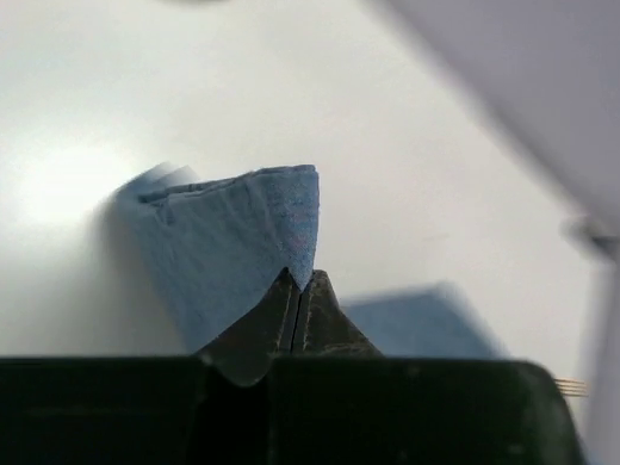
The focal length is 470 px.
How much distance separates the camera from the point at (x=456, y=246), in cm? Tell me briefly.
Roughly 60.9 cm from the viewpoint.
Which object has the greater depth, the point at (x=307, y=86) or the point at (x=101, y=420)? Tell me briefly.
The point at (x=307, y=86) lies farther out.
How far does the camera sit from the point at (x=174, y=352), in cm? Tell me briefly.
41.2 cm from the camera.
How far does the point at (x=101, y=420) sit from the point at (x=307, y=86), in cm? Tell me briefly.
About 51.6 cm, straight-line.
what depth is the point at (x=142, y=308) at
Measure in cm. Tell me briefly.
That's 40.3 cm.
